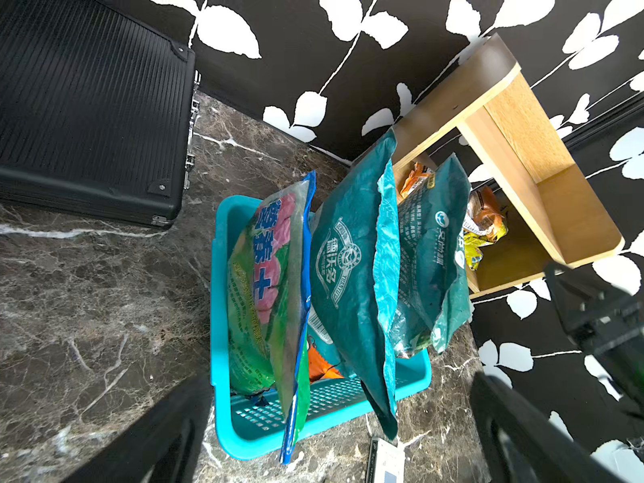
| end effector tip to the turquoise basket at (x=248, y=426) distance (centimeters) | 23.6 |
| fingertips to the green bag at (x=355, y=247) (centimeters) | 10.1 |
